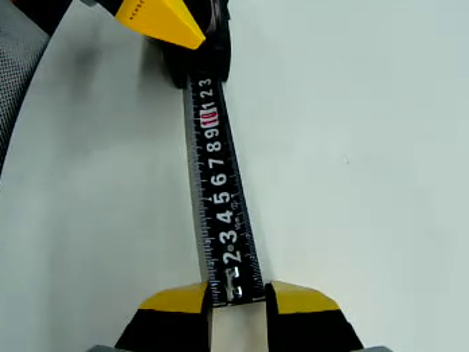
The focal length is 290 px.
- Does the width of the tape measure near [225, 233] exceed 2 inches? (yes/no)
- No.
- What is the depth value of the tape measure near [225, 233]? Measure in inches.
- It's about 4.9 inches away.
